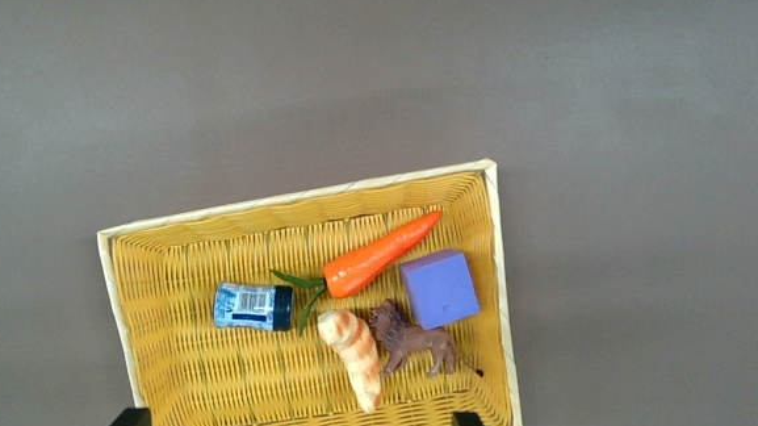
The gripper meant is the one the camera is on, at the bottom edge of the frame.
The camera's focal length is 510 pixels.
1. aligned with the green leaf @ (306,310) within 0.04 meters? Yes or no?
No.
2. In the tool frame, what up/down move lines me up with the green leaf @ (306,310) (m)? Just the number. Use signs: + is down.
0.061
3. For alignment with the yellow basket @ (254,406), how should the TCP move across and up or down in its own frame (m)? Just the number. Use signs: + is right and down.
-0.083, 0.176
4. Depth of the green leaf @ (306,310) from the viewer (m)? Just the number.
0.541
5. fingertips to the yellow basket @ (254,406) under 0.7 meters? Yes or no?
Yes.
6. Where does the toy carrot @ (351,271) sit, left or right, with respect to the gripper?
right
